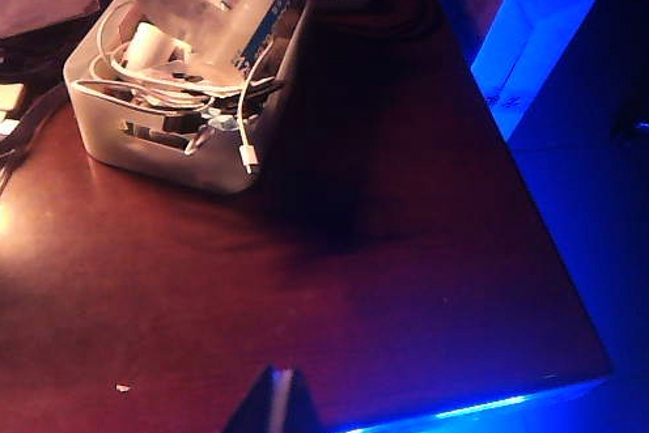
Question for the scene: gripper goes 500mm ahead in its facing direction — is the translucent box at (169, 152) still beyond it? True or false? false
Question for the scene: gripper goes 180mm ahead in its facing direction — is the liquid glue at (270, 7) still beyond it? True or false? true
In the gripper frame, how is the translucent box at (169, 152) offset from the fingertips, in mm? left 123, down 149, forward 328
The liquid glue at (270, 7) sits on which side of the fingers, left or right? left
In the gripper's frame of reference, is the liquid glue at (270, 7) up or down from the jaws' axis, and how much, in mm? down 66
